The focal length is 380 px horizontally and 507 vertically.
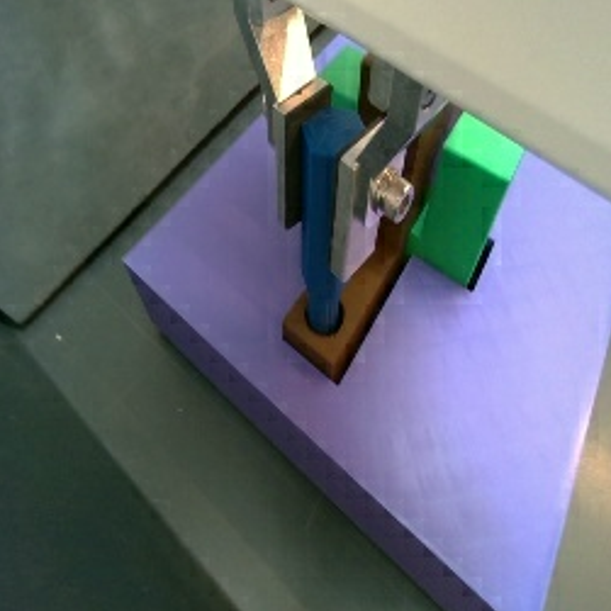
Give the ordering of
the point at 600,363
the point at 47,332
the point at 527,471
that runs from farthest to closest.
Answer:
the point at 47,332 > the point at 600,363 > the point at 527,471

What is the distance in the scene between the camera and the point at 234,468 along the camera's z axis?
0.217 m

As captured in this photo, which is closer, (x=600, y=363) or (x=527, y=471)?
(x=527, y=471)

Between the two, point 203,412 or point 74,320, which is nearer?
point 203,412

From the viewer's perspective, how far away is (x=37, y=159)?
0.262 metres

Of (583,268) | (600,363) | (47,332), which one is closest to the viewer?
(600,363)

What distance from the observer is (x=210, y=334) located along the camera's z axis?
19.2cm

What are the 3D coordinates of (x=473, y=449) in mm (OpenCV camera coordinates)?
(73, 47, 165)

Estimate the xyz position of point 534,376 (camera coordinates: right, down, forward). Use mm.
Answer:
(107, 25, 179)

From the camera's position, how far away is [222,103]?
0.346 metres

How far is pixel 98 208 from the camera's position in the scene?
285 mm

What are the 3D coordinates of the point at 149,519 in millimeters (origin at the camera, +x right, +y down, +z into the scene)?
(-82, 84, 197)

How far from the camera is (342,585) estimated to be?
19.0 centimetres

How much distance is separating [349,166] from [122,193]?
244 mm

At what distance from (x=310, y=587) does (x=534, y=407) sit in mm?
125

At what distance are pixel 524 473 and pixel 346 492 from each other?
7.6cm

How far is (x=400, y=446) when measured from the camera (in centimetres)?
16.6

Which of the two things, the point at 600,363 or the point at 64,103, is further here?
the point at 64,103

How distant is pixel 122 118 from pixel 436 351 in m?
0.267

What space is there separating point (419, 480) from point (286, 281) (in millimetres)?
99

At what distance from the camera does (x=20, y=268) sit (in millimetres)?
256

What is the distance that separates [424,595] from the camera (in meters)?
0.188

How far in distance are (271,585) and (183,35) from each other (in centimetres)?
32.3
